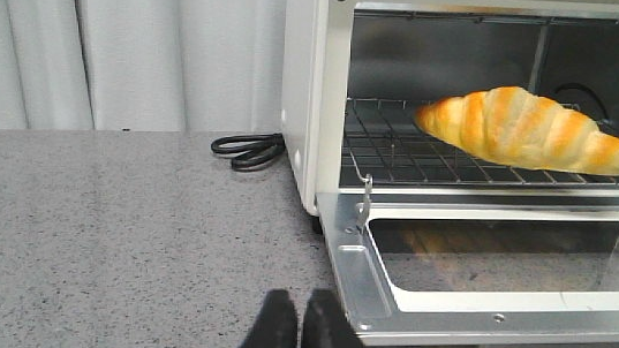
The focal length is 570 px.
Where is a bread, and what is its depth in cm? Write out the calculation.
Pixel: (506, 126)
Endpoints: (518, 166), (532, 95)
Apparent size = sqrt((532 - 518)^2 + (166 - 95)^2) = 72 px
Actual size ≈ 5.3 cm
Depth = focal length * actual size / apparent size = 570 * 5.3 / 72 = 42.0 cm
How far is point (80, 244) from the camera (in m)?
0.428
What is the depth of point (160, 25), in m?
0.633
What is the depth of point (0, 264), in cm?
39.8
